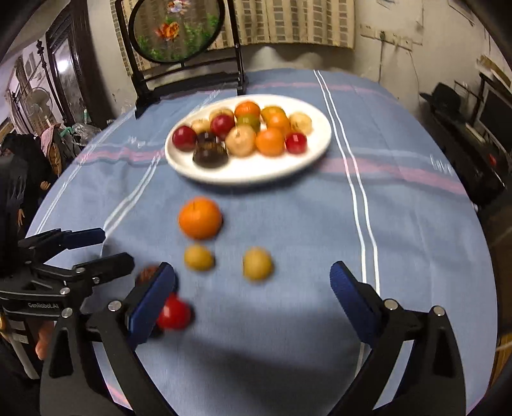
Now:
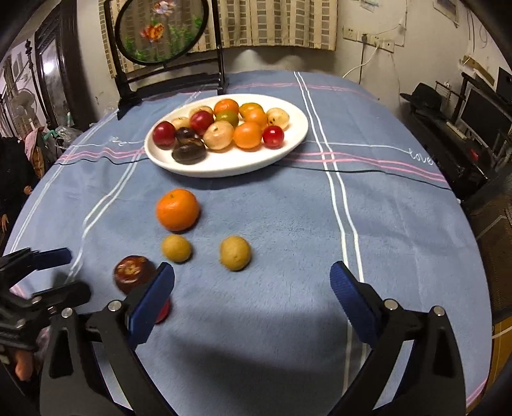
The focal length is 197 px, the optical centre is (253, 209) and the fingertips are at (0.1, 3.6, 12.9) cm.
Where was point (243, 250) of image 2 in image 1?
[266, 261]
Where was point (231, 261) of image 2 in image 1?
[254, 272]
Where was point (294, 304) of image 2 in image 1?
[308, 311]
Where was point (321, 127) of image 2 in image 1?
[344, 132]
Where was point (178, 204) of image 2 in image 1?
[200, 212]
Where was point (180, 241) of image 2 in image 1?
[202, 250]
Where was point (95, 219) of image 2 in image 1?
[115, 224]
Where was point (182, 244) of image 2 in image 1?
[205, 254]
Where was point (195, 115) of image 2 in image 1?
[216, 118]
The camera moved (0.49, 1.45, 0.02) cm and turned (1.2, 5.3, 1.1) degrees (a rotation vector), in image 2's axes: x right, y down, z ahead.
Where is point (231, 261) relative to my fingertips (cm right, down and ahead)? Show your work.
In image 1: (254, 272)
Lens distortion: too large to triangulate
Depth ≈ 15.4 cm
Right of the camera ≈ -1.8 cm
Down from the camera ≈ 4.2 cm
Offset = (right, down, depth) - fingertips = (-1.8, 4.2, 15.4) - (0.1, 3.6, 12.9) = (-1.9, 0.6, 2.5) cm
Between the fingers? no
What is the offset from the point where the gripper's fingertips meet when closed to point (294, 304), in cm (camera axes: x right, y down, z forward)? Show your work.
In image 1: (308, 311)
Lens distortion: too large to triangulate
Depth ≈ 13.9 cm
Right of the camera ≈ 3.2 cm
Down from the camera ≈ 7.5 cm
Offset = (right, down, depth) - fingertips = (3.2, 7.5, 13.9) - (0.1, 3.6, 12.9) = (3.1, 3.9, 1.0) cm
Between the fingers? no
